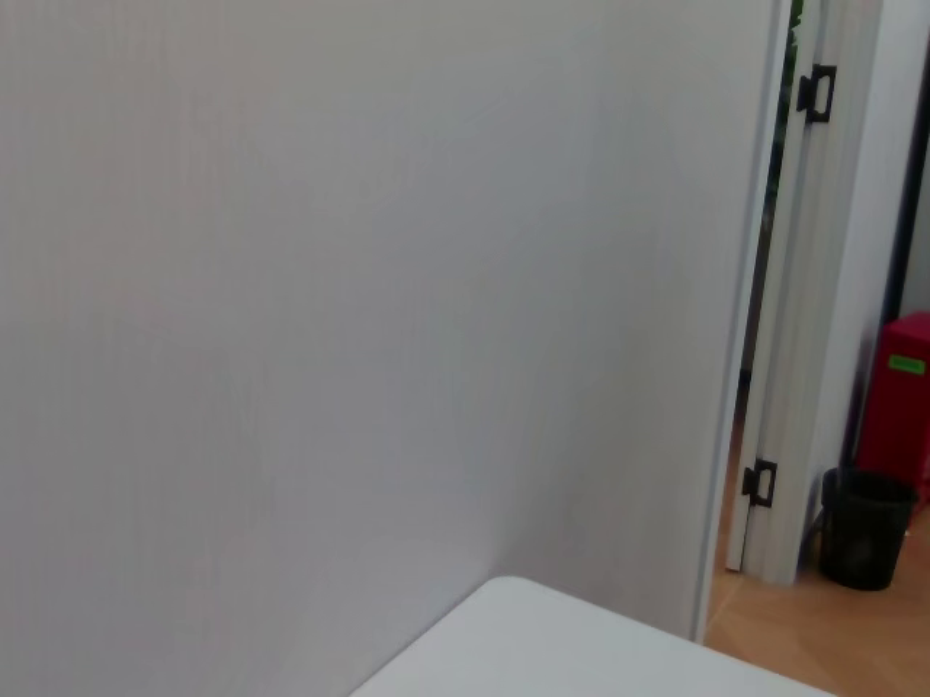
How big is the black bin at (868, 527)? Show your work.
Real size: about 31.9 cm
Edges: (847, 587), (874, 473)
Size in the image = sqrt((874 - 847)^2 + (587 - 473)^2) = 117 px
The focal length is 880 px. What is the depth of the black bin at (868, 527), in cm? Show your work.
Depth = focal length * real size / size in the image = 880 * 31.9 / 117 = 239.9 cm
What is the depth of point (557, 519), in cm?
93.0
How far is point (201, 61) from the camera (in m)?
0.429
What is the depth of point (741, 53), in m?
1.153
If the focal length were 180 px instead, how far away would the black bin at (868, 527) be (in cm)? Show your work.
Depth = focal length * real size / size in the image = 180 * 31.9 / 117 = 49.1 cm
